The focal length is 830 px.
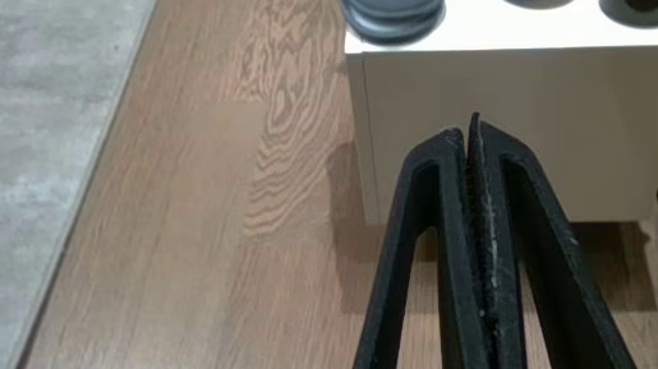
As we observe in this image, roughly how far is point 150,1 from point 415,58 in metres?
0.926

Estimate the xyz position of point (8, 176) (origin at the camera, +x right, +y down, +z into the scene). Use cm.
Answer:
(-51.7, -1.4, 138.1)

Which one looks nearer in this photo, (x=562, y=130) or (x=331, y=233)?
(x=562, y=130)

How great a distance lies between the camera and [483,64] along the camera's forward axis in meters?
0.890

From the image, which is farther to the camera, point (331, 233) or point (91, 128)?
point (91, 128)

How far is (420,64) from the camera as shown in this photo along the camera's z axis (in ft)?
2.935

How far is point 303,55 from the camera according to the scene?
152.1 centimetres

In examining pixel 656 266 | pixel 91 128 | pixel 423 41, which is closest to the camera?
pixel 423 41

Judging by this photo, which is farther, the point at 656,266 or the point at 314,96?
the point at 314,96

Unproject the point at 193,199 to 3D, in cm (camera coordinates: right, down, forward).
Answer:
(-21.0, 2.2, 131.5)

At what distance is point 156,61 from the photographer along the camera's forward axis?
1.546 meters

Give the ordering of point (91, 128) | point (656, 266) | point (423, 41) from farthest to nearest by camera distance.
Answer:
point (91, 128)
point (656, 266)
point (423, 41)

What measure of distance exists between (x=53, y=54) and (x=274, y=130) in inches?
19.20

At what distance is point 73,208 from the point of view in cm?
132.4

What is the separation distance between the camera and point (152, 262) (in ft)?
4.075

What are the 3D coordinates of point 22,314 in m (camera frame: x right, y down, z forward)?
(-0.429, 0.182, 1.198)

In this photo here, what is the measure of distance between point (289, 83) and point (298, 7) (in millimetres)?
220

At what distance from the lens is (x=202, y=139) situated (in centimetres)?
140.2

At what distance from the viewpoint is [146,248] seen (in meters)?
1.258

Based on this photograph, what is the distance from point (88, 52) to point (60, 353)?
0.641 m

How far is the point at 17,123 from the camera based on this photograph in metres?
1.465

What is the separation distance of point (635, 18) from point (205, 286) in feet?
2.258

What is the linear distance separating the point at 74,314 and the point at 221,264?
214mm
